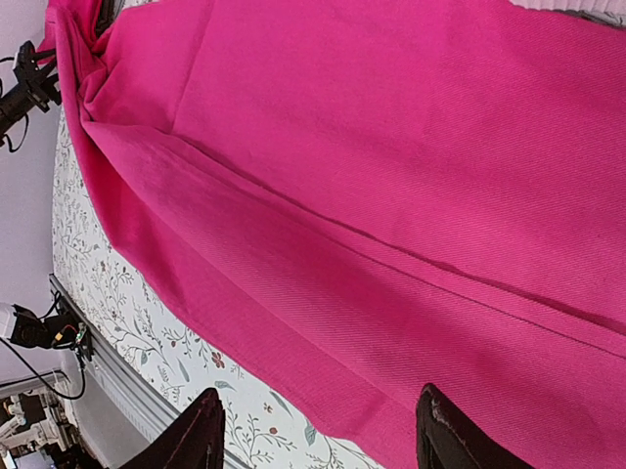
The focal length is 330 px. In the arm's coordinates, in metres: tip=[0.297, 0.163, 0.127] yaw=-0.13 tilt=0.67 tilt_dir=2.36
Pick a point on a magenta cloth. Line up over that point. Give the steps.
Magenta cloth: at (368, 192)
Where the gripper would land: (416, 312)
Gap right in the image ≈ -0.033 m
Gap up in the image ≈ 0.070 m
Image right, in the arm's axes = (cos(yaw), sin(yaw)) = (cos(-0.13), sin(-0.13)) = (0.992, -0.130)
Image up, in the arm's axes = (-sin(yaw), cos(yaw)) = (0.130, 0.992)
Move = gap right × image right + gap up × image up = -0.033 × (0.992, -0.130) + 0.070 × (0.130, 0.992) = (-0.024, 0.074) m
Goal = tip + move = (0.297, 0.163) + (-0.024, 0.074) = (0.273, 0.237) m
Length of the move = √((-0.024)² + 0.074²) = 0.078 m
Lined up before the move (within 0.02 m)? 0.078 ≥ 0.02, so no
